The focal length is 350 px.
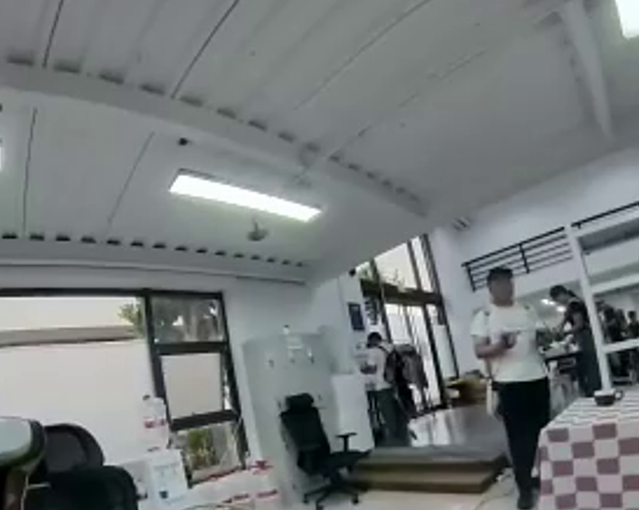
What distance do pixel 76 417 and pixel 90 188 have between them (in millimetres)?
2251

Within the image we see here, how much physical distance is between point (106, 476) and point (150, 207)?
284.4 cm

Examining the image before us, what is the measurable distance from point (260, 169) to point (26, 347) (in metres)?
2.893

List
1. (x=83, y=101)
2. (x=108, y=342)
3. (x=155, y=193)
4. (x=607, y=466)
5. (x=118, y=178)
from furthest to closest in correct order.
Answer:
(x=108, y=342)
(x=155, y=193)
(x=118, y=178)
(x=83, y=101)
(x=607, y=466)

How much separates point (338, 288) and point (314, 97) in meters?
3.994

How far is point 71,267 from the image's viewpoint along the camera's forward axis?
3526mm

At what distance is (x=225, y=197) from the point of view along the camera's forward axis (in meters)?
2.678

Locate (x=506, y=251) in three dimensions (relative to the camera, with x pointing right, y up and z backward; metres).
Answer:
(4.328, 0.276, -7.966)

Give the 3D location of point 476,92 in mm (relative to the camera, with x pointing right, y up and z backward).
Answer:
(1151, 1292, -2674)

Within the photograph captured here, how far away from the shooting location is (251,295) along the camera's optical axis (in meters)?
4.913

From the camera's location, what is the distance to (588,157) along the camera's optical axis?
3.093 m

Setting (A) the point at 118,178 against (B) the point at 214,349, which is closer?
(A) the point at 118,178

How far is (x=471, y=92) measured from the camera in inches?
104.82

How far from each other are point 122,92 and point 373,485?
4.089 m

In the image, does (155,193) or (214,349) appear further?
(214,349)

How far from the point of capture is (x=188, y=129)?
227.6 cm

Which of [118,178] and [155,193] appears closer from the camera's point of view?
[118,178]

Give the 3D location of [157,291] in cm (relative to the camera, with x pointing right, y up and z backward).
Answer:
(-197.2, -36.1, -419.7)

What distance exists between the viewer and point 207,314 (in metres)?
4.510

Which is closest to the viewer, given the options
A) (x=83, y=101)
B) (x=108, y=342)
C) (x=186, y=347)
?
(x=83, y=101)

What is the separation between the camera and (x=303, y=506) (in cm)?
300.9

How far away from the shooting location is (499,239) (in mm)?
7864

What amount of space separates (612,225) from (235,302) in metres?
4.147
